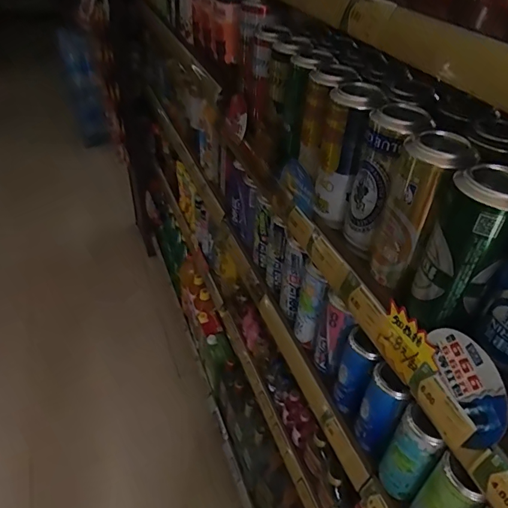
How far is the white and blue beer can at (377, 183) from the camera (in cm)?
46.9
